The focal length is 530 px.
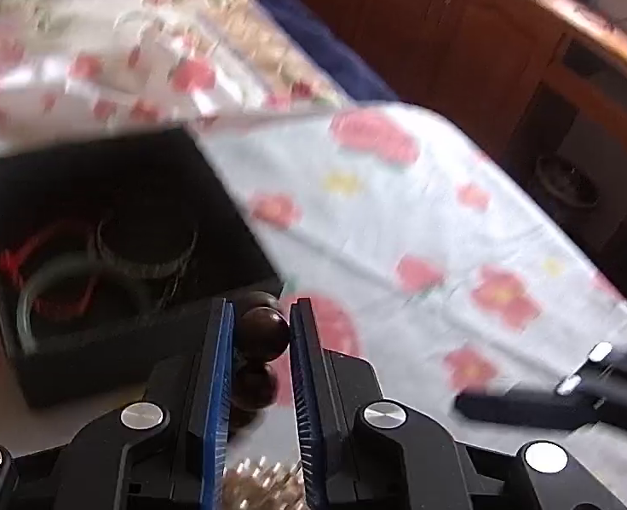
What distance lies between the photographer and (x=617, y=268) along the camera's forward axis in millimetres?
836

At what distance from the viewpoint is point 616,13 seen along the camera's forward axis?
1.279m

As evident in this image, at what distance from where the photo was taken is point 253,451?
0.238m

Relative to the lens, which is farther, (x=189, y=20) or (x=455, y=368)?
(x=189, y=20)

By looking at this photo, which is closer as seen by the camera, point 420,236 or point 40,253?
point 40,253

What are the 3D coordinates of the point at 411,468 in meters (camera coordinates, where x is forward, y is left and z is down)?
(0.070, -0.014, 0.031)

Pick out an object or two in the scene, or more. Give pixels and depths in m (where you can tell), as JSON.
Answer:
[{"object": "dark brown bead bracelet", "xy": [266, 339]}, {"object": "black jewelry box", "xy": [128, 356], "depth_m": 0.215}, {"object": "green bangle", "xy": [72, 287]}, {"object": "wooden counter", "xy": [520, 31], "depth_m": 1.237}]

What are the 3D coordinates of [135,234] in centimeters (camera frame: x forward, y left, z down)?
(29.0, 10.2, -1.0)

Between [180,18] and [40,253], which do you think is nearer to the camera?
[40,253]

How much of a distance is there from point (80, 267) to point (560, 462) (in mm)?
254

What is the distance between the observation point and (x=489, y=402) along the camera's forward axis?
0.652ft

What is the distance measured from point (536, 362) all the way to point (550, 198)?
136.8cm

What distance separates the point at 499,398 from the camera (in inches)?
7.74

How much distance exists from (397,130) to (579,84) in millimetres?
981

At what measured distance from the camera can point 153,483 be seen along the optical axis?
0.069 metres

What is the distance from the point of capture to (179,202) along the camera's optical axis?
31.0cm

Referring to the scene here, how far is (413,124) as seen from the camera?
18.61 inches

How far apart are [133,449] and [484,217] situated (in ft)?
1.235
